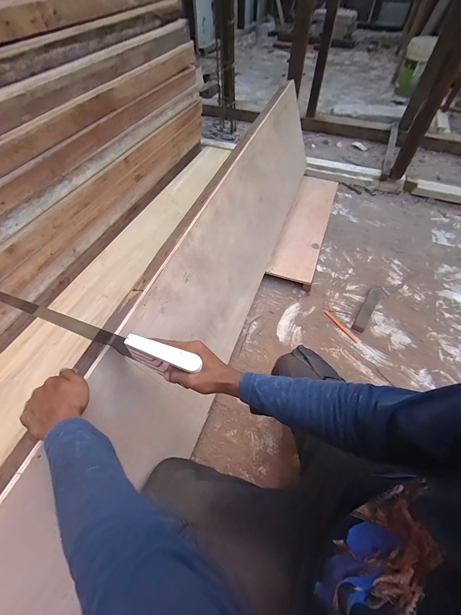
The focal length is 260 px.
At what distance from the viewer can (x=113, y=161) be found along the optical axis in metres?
1.020

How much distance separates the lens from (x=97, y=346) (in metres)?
0.496

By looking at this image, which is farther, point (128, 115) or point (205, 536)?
point (128, 115)

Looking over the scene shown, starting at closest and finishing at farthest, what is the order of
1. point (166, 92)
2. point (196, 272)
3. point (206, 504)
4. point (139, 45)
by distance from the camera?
point (206, 504) < point (196, 272) < point (139, 45) < point (166, 92)

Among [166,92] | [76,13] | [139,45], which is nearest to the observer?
[76,13]

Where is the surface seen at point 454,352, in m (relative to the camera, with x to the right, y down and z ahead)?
(0.791, 0.158, 0.934)

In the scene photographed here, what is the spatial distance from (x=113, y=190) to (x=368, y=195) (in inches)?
52.09

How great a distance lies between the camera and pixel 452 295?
1.080 metres

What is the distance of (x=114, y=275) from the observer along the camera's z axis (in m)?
1.003

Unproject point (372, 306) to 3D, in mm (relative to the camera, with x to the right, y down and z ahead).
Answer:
(558, -4, 1036)

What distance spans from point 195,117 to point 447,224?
57.96 inches

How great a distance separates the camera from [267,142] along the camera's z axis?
103.0 centimetres

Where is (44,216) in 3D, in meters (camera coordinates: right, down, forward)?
(-0.590, -0.288, 0.836)

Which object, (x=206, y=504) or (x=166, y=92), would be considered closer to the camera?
(x=206, y=504)

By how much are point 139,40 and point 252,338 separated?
47.97 inches

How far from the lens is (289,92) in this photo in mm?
1147

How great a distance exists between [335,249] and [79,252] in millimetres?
1095

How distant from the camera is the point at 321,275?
3.757 ft

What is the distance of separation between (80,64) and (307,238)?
40.33 inches

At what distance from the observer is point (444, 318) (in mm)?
1008

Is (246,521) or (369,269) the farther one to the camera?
(369,269)

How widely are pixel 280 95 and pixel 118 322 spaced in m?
1.138

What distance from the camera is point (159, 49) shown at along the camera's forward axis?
1115mm
